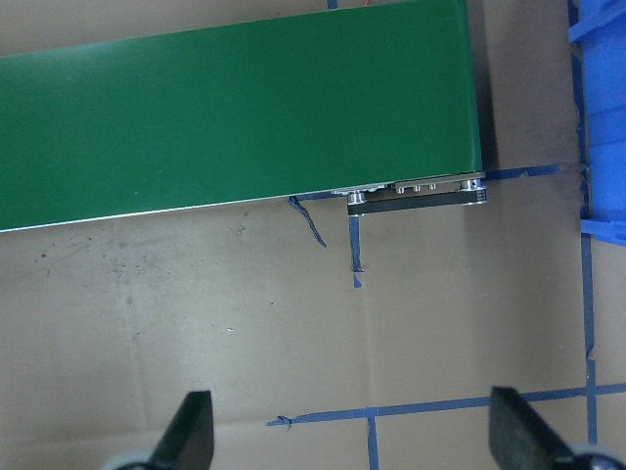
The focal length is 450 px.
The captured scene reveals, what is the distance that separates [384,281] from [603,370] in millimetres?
254

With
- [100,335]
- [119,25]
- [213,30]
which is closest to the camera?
[213,30]

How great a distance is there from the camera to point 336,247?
476 mm

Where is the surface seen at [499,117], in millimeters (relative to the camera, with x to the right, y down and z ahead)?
(186, -119, 460)

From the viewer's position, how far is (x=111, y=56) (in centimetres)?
39.2

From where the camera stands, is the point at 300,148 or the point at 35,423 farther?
the point at 35,423

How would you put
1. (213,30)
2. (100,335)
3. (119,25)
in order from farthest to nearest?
(100,335) → (119,25) → (213,30)

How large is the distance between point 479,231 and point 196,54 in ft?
1.058

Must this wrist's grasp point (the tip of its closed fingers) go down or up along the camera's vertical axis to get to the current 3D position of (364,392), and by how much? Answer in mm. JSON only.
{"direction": "down", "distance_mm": 111}

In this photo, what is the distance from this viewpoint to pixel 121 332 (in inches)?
19.18

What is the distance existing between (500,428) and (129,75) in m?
0.389

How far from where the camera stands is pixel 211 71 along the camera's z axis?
15.44 inches

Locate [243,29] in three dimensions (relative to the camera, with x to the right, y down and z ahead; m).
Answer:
(-0.061, -0.175, 0.388)

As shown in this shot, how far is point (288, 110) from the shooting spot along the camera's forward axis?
1.292 ft

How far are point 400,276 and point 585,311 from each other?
0.199m

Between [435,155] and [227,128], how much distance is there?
182 mm

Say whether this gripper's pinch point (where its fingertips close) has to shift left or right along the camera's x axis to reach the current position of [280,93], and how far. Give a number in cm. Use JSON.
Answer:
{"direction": "left", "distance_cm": 4.2}

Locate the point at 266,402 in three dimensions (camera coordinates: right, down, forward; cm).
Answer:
(-5.2, 18.2, 49.3)

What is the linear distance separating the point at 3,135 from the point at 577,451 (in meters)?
0.655

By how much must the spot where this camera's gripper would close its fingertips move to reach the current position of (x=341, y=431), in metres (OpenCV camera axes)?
(0.017, 0.155, 0.334)

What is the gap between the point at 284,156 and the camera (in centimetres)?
39.7

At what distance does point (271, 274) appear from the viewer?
479 millimetres

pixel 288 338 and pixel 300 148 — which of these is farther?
pixel 288 338

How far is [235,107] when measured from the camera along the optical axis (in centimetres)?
39.4

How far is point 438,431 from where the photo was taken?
1.616 ft

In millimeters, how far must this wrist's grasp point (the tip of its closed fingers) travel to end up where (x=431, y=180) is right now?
271
